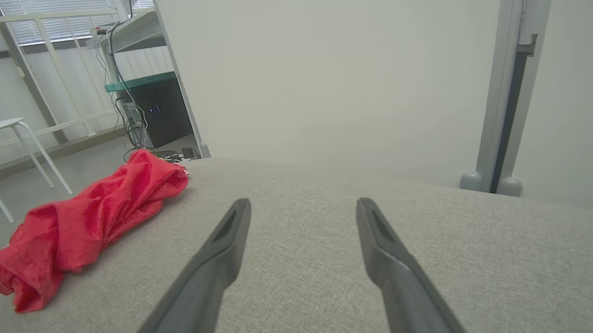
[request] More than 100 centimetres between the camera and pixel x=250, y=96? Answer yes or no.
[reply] No.
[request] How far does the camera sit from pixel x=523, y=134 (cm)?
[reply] 47.4 centimetres.
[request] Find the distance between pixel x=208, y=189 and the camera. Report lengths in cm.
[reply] 37.4 centimetres.
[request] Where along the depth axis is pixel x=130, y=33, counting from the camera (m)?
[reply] 1.266 metres.
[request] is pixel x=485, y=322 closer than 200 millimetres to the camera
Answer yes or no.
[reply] Yes.
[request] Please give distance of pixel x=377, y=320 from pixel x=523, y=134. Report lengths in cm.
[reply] 51.4 centimetres.
